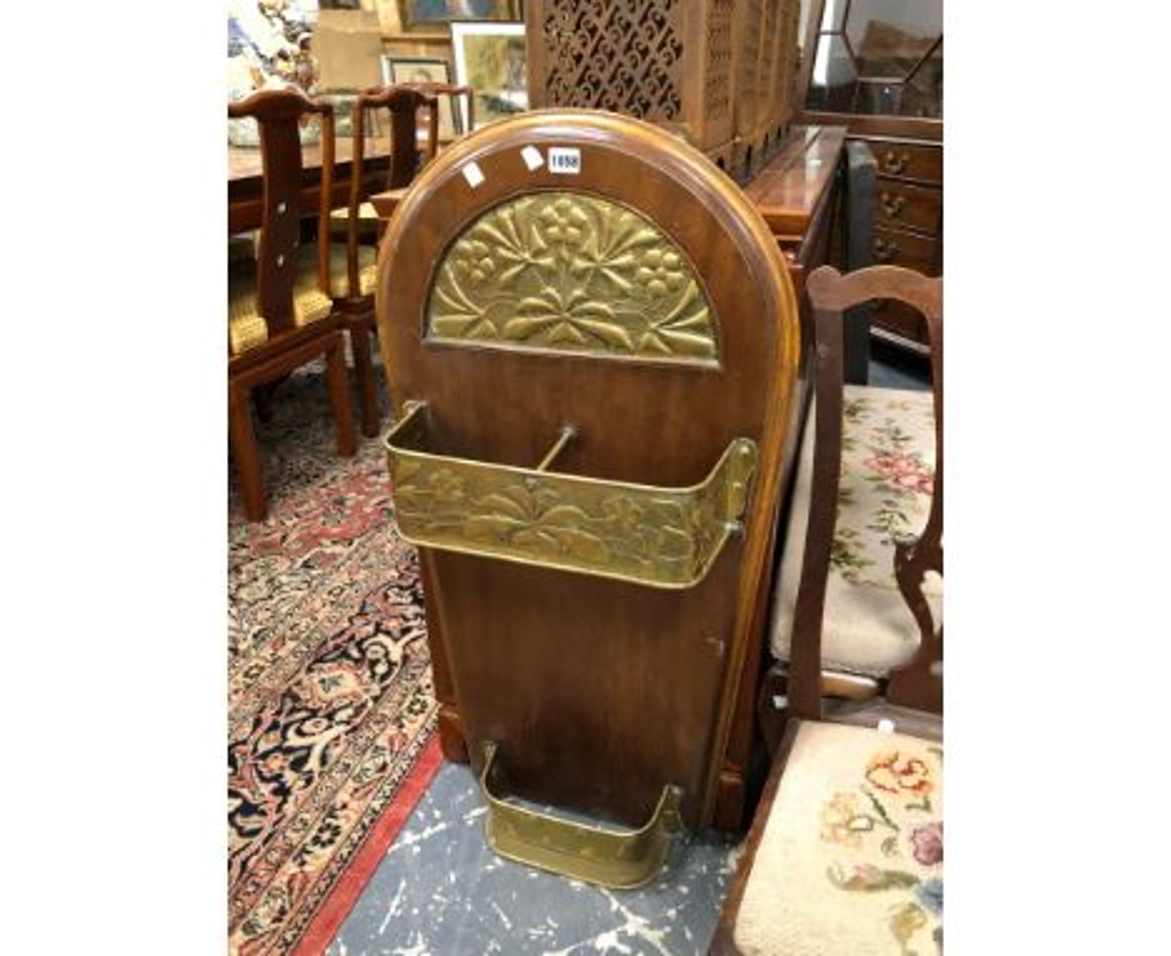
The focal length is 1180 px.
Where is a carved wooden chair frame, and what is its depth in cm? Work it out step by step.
Position in the image: (278, 281)
Endpoints: (258, 516), (294, 91)
Apparent size = √((294 - 258)² + (516 - 91)²) = 427 px
Physical size ≈ 86.4 cm
Distance from the camera = focal length · physical size / apparent size = 1180 · 86.4 / 427 = 238.8 cm
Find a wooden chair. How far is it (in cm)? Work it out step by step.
Position in the image: (854, 529)
Endpoints: (774, 744), (889, 269)
Apparent size = √((889 - 774)² + (744 - 269)²) = 489 px
Physical size ≈ 59.9 cm
Distance from the camera = focal length · physical size / apparent size = 1180 · 59.9 / 489 = 144.5 cm
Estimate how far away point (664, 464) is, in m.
1.235
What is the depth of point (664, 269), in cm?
113.0
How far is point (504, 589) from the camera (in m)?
1.407
